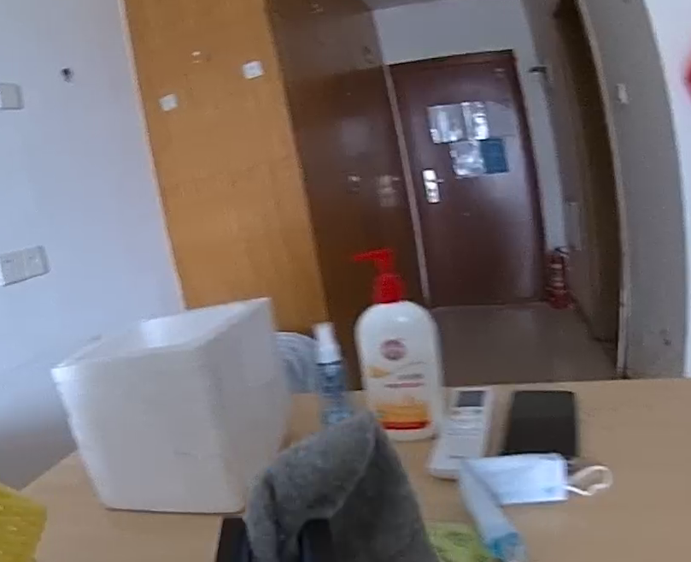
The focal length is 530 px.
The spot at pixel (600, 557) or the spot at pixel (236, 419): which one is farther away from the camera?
The spot at pixel (236, 419).
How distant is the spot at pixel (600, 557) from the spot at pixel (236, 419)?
Roughly 0.323 metres.
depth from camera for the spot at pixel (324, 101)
Roughly 2.219 metres.
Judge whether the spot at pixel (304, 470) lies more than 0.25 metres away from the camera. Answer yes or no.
No.
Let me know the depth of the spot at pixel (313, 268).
Roughly 1.876 metres.
